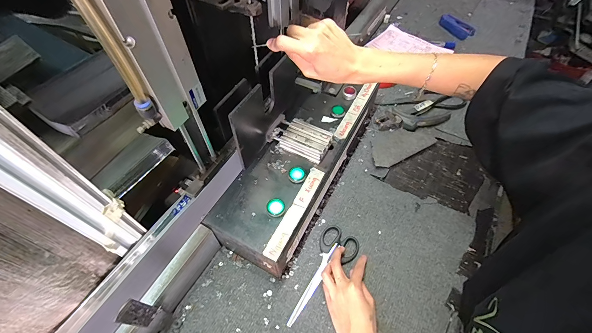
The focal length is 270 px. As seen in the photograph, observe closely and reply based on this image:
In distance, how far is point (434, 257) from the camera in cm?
47.1

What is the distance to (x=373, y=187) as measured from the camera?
0.55m

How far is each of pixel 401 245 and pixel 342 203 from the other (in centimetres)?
12.7

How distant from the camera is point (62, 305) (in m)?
0.28

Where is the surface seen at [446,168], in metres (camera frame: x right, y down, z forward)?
(0.319, 0.003, 0.582)

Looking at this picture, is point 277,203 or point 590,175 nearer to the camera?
point 590,175

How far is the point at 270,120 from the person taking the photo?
1.705 ft

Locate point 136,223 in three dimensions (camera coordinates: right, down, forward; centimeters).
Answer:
(-19.2, 6.8, 33.0)

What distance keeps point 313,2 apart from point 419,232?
43.8cm

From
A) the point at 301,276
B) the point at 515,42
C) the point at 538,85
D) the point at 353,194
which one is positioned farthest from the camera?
the point at 515,42

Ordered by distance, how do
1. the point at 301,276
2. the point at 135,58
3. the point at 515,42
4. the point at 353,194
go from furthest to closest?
the point at 515,42 → the point at 353,194 → the point at 301,276 → the point at 135,58

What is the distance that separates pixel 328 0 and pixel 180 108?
309 millimetres

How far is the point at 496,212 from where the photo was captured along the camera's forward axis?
0.52 m

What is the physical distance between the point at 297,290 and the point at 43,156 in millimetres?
367

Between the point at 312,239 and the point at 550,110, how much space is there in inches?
14.35

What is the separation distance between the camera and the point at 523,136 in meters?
0.31

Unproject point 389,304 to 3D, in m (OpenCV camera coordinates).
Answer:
(0.146, 0.216, 0.430)

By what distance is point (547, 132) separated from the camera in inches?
11.15

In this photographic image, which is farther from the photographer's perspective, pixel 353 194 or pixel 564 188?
pixel 353 194

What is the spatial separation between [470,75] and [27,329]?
56.1 centimetres

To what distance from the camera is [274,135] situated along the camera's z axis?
496 mm

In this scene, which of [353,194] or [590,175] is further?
[353,194]

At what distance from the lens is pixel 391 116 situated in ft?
2.08
